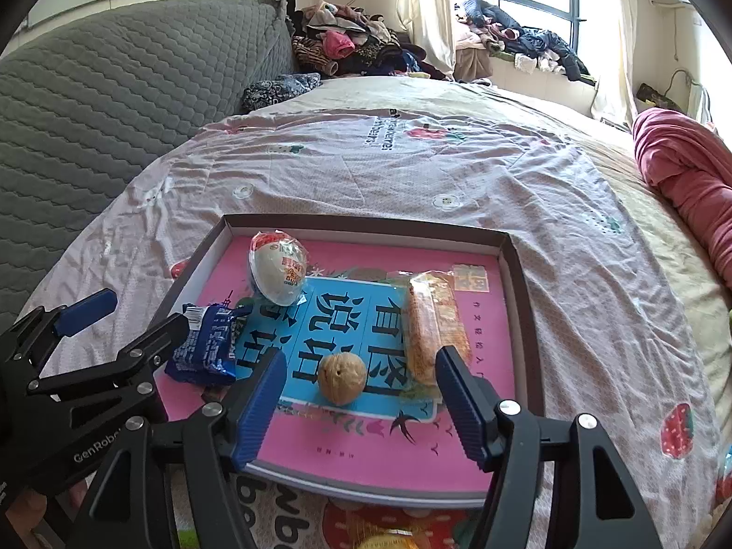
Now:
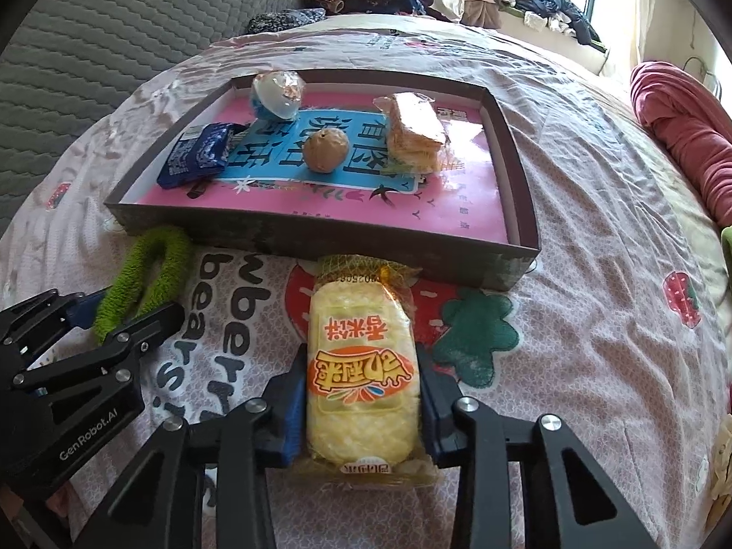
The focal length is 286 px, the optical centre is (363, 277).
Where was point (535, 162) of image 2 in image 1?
[554, 330]
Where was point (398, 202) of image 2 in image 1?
[417, 436]
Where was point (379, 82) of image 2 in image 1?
[390, 231]
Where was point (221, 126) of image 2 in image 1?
[222, 319]
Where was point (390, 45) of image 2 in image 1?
[393, 139]
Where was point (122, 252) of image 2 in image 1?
hidden
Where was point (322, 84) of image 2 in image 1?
[326, 232]
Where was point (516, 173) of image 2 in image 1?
[535, 390]
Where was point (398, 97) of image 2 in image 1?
[416, 287]
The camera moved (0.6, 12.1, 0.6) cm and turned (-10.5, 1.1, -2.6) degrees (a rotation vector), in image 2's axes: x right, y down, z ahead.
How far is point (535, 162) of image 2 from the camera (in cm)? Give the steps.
Same point in image 1: (554, 330)
Lens distortion: too large to triangulate
Depth ≈ 21.0 cm
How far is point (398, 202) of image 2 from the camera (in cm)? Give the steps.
Same point in image 1: (417, 436)
Lens distortion: too large to triangulate
Depth ≈ 17.6 cm
